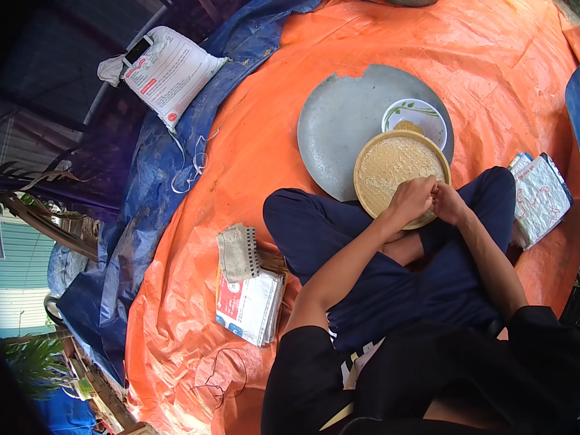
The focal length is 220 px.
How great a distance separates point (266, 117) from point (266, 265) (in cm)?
51.5

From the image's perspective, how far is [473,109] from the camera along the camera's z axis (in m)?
0.494

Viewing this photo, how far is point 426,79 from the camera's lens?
0.550m

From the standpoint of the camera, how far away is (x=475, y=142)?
1.635ft

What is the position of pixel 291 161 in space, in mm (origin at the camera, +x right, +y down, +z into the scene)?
(4, -182, 711)

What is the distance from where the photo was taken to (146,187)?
0.922m

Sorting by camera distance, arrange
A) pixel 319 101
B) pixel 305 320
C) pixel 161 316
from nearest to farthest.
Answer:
pixel 305 320
pixel 319 101
pixel 161 316

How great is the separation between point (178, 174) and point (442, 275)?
0.981m

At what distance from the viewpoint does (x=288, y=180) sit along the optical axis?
71.4cm

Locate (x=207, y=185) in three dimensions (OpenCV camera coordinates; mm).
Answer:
(-338, -128, 863)

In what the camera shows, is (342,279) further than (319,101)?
No

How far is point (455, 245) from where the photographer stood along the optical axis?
40.7 centimetres

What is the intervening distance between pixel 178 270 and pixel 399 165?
889 mm

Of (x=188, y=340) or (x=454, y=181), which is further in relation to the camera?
(x=188, y=340)

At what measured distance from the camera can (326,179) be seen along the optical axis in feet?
2.161

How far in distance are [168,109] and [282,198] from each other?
75.7cm

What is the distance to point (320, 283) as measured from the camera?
0.392m

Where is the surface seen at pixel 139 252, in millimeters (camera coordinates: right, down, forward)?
(-698, 162, 851)

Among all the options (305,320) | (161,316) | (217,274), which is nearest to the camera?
(305,320)

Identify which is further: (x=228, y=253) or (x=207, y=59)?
(x=207, y=59)

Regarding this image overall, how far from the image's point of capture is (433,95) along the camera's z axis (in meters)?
0.517

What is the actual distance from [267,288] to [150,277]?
63.1 centimetres

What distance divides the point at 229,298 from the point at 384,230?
21.41 inches
